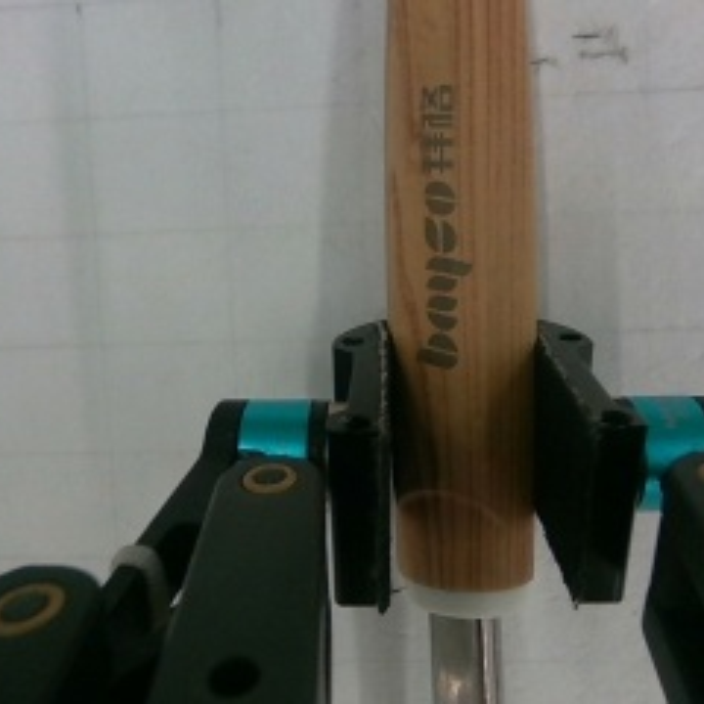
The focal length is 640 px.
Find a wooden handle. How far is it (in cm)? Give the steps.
Pixel: (462, 212)
Edges: (391, 296), (535, 296)
Span in the image = 535 − 391 = 144 px
Physical span ≈ 1.9 cm
Depth = focal length × physical span / span in the image = 640 × 1.9 / 144 = 8.4 cm
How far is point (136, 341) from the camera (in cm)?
11.2
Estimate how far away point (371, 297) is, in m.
0.11
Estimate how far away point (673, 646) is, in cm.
6.8
